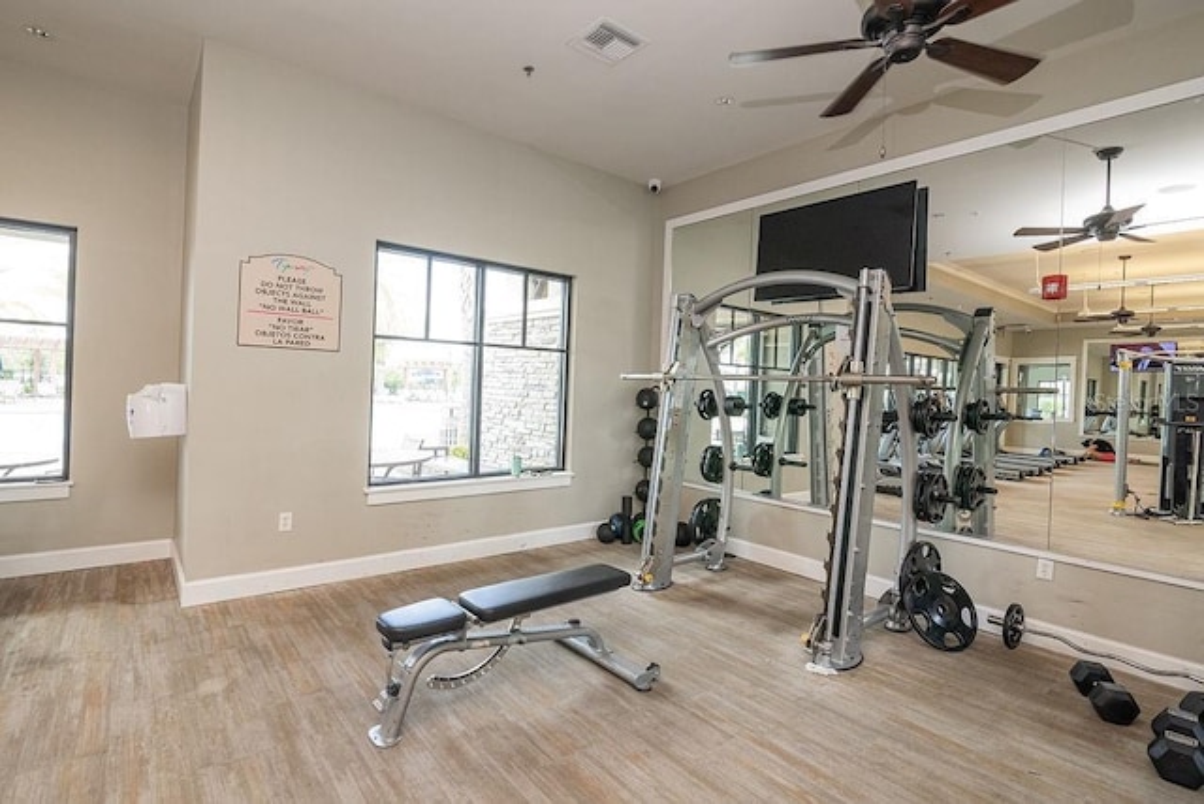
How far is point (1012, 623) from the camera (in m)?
3.424
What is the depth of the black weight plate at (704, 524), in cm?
495.7
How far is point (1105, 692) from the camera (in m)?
2.682
